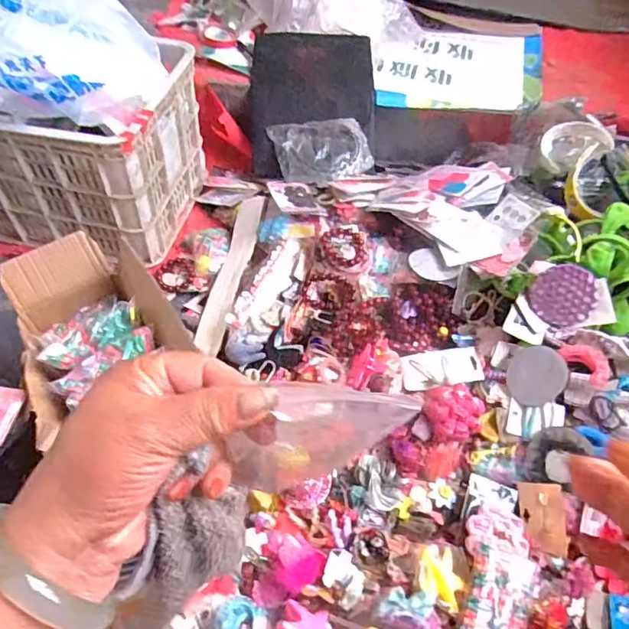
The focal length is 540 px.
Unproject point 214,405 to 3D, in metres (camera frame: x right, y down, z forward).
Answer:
(-0.044, 0.041, 0.239)

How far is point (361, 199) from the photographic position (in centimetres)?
106.7

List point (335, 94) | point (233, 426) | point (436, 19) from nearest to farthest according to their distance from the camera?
point (233, 426)
point (335, 94)
point (436, 19)

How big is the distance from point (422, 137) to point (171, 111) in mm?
564

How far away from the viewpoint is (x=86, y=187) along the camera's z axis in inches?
38.11

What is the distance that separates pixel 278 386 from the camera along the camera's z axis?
244 millimetres

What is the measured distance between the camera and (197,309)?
3.412 ft

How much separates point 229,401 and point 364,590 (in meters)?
0.587

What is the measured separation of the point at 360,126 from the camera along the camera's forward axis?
3.898ft

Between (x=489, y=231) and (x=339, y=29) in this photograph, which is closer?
(x=489, y=231)

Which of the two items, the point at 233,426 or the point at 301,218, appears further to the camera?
the point at 301,218

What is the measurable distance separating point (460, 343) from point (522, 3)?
112.8 centimetres

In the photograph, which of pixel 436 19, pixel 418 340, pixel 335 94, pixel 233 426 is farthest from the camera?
pixel 436 19

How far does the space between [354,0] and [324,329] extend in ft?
2.882

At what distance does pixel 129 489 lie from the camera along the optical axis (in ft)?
0.741

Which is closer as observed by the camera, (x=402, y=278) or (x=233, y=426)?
(x=233, y=426)

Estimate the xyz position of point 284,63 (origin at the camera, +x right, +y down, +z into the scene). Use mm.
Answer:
(-69, -573, 1226)

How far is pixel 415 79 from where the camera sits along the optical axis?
1283 millimetres

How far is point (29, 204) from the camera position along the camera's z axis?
1037 mm

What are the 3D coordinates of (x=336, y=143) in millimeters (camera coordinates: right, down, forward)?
(47, -369, 1160)

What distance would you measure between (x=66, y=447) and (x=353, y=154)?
1.018 meters

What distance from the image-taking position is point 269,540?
75.2 centimetres

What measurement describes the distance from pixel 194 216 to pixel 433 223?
1.774ft
